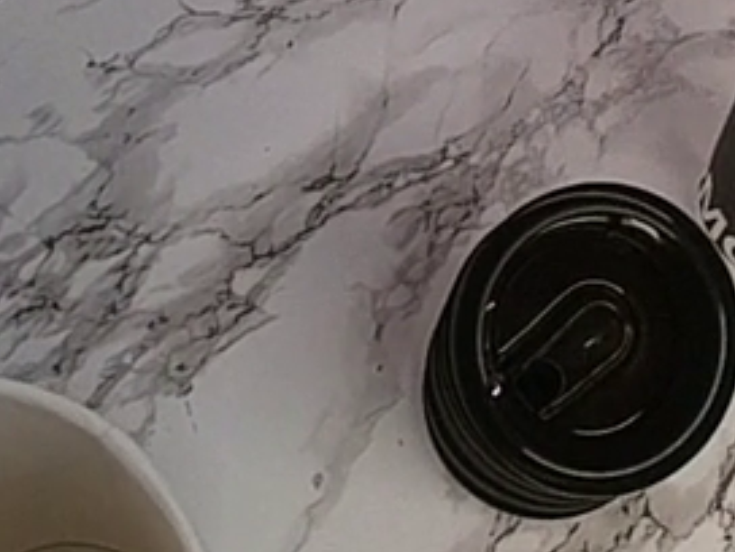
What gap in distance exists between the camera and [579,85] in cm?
40.1

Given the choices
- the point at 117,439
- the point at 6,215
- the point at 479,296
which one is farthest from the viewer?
the point at 6,215

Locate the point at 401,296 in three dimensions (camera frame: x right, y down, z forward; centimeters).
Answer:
(1.3, 0.8, 35.8)

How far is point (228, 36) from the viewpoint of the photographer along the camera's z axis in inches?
16.02

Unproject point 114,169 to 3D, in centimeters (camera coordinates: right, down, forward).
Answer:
(-10.7, -4.6, 37.8)

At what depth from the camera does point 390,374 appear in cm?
34.5

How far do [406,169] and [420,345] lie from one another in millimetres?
77

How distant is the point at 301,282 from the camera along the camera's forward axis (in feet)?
1.178

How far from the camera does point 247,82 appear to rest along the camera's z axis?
39.7 centimetres

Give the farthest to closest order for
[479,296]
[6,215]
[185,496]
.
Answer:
1. [6,215]
2. [185,496]
3. [479,296]

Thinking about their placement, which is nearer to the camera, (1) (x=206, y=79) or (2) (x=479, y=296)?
(2) (x=479, y=296)

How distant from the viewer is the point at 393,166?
381 mm

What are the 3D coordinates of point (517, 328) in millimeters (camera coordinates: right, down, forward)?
(44, 15, 264)

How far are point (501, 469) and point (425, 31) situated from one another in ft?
0.722

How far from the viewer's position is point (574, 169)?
38.4 cm

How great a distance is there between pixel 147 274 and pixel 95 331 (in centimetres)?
3.1

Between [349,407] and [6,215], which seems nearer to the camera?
[349,407]

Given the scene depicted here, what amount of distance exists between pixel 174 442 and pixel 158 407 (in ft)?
0.050

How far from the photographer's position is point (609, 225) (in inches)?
10.27

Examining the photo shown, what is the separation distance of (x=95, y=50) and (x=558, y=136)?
0.213 m

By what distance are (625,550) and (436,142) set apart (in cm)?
18.3

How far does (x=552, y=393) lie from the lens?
269 mm
